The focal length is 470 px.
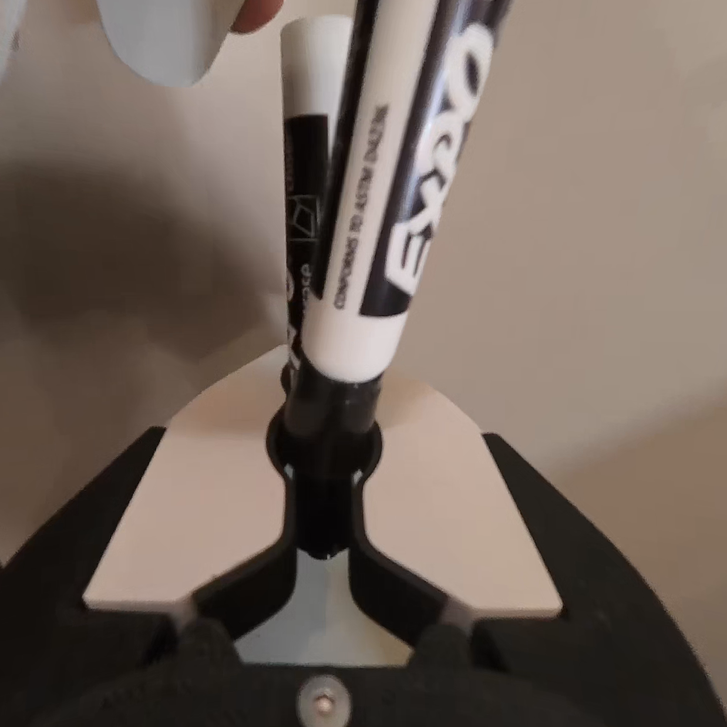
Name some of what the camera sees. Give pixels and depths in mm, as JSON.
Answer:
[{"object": "pale worktop", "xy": [677, 181], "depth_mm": 206}, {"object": "black cap", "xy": [323, 480], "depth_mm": 95}]

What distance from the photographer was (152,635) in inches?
2.25

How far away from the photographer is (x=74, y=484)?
153 mm

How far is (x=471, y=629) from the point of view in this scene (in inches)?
2.50

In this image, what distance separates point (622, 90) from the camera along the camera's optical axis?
20.3 cm

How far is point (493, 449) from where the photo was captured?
0.094 metres

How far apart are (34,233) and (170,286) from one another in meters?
0.048

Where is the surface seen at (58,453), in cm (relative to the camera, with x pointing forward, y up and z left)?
(15.2, -3.1, 10.5)

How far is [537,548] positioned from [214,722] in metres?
0.051

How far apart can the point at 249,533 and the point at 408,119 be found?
62 millimetres

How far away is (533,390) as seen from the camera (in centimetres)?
18.8

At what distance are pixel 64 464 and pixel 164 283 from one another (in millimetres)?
71

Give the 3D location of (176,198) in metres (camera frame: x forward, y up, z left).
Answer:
(0.165, 0.058, 0.068)

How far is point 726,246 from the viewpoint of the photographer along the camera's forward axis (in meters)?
0.208

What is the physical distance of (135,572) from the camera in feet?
0.211
